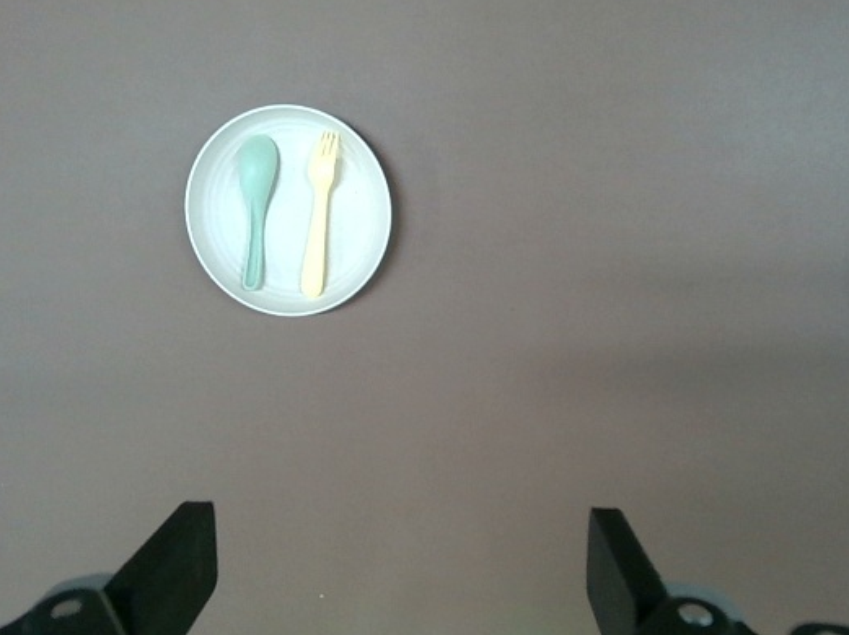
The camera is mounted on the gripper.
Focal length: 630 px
3.4 inches of clearance, enough for the plate at pixel [360, 201]?
(A) Yes
(B) No
B
Estimate the camera's range to the sage-green spoon.
(A) 5.6 inches
(B) 23.8 inches
(C) 11.6 inches
B
